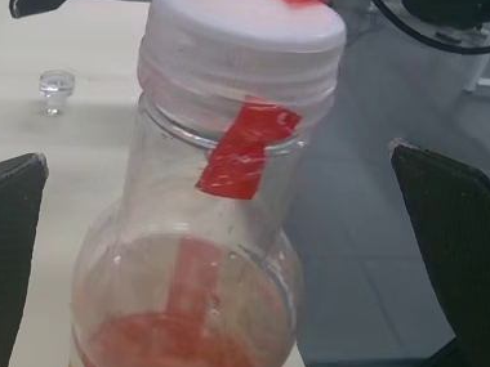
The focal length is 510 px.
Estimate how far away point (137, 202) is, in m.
0.118
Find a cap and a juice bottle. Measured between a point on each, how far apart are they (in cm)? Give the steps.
Cap: at (228, 43), depth: about 8.2 cm
Juice bottle: at (226, 98), depth: about 8.6 cm
Gap across the image: about 0.9 cm
Depth gap = 8.6 - 8.2 = 0.4 cm
Distance = sqrt(gap across the image^2 + depth gap^2) = sqrt(0.9^2 + 0.4^2) = 1.0 cm
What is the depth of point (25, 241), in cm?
8.6
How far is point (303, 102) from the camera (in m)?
0.088
